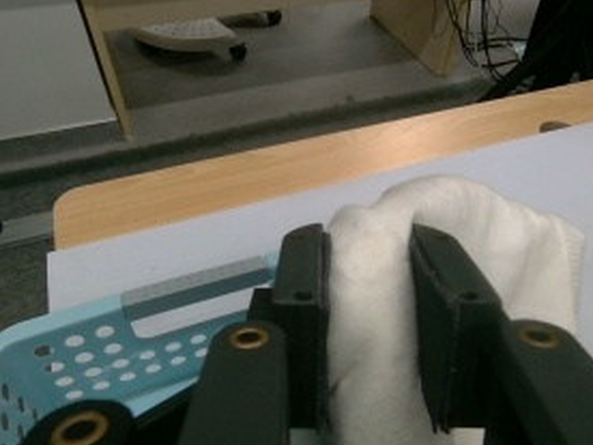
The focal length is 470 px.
[request] What is the distance between the camera and pixel (557, 78) (centimetres)? No need to be exact.
[reply] Looks like 144 centimeters.
[request] depth of pixel (125, 74)
(in centimetres) No need to be exact.
[reply] 167 centimeters.
[request] Which object, pixel (170, 248) or pixel (102, 360), has more distance to the camera?
[reply] Pixel (170, 248) is farther.
[request] Say the depth of pixel (267, 56). (in centimetres) No need to be exact.
[reply] Close to 178 centimeters.
[request] Is pixel (121, 394) or pixel (471, 304) the nearer one?
[reply] That's pixel (471, 304).
[request] how far apart pixel (471, 304) and pixel (102, 360)
(in centimetres) No need to be exact.
[reply] That's roughly 24 centimeters.
